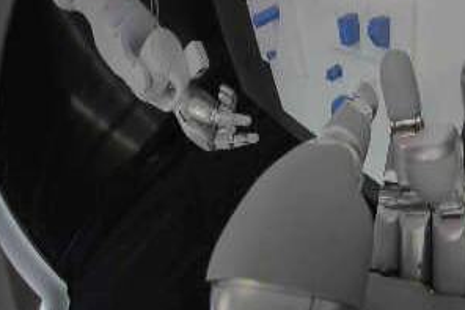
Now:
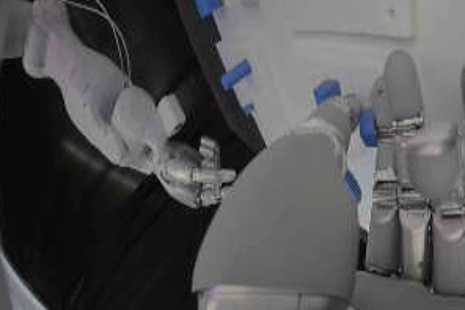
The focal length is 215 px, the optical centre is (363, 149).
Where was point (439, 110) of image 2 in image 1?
[437, 35]
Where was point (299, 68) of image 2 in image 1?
[324, 9]
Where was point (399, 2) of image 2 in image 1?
out of view
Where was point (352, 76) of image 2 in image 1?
[370, 10]
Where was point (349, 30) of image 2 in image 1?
out of view
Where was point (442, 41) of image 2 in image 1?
out of view
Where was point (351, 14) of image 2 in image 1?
out of view
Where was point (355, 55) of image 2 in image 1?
out of view
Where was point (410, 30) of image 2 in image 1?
out of view
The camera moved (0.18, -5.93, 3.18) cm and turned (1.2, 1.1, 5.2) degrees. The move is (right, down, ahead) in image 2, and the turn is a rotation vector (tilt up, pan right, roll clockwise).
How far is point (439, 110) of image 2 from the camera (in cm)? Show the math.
Match in image 1: (437, 35)
Lens distortion: too large to triangulate
Depth ≈ 13.9 cm
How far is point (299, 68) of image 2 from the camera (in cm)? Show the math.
Match in image 1: (324, 9)
Lens distortion: too large to triangulate
Depth ≈ 20.5 cm
